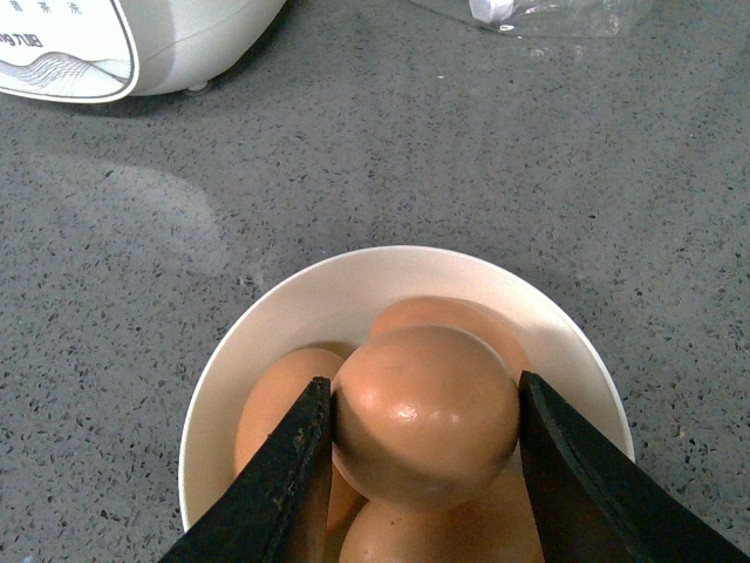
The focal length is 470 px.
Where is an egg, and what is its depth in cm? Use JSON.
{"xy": [425, 398], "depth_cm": 8.7}
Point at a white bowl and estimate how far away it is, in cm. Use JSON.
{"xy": [329, 302], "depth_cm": 15.4}
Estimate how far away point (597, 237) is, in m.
0.209
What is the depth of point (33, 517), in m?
0.162
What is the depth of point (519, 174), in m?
0.233
